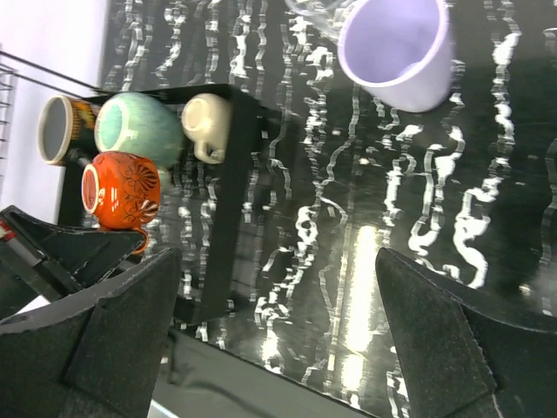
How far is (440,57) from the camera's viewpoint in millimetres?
244

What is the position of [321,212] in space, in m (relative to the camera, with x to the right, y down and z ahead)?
(0.045, 0.000, 0.388)

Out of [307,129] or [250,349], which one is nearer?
[307,129]

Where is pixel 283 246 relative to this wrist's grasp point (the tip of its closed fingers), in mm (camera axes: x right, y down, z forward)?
(3, 21, 265)

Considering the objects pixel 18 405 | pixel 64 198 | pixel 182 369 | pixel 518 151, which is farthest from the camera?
pixel 64 198

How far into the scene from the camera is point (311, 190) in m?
0.40

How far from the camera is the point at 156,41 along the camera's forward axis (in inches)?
23.46

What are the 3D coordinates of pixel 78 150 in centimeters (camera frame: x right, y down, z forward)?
(-28.3, -8.7, 47.0)

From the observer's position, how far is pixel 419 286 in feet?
0.34

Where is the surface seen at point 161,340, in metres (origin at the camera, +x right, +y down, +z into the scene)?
(-0.045, 0.047, 0.125)

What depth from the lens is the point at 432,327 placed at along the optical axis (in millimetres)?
94

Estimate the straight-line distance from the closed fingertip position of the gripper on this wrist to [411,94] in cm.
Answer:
19.9

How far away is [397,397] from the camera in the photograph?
32.8cm

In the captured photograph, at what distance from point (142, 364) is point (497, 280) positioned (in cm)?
29.2

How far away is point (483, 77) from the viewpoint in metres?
0.30

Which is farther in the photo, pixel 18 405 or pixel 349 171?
pixel 349 171

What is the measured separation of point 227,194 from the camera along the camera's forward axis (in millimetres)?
393

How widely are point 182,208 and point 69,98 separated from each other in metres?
0.22

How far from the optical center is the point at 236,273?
0.45 metres

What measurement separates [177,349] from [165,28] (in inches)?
20.86

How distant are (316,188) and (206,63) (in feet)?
0.92

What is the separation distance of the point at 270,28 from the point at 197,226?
0.29 metres

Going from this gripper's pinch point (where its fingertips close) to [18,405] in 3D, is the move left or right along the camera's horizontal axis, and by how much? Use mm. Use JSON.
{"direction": "left", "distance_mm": 46}

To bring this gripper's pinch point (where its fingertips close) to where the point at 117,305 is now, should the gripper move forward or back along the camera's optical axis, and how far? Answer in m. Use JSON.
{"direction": "back", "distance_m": 0.057}

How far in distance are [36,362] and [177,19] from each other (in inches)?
24.78

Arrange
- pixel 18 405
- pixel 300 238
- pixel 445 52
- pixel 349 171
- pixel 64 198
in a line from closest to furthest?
pixel 18 405 → pixel 445 52 → pixel 349 171 → pixel 300 238 → pixel 64 198

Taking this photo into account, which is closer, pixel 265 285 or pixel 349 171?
pixel 349 171
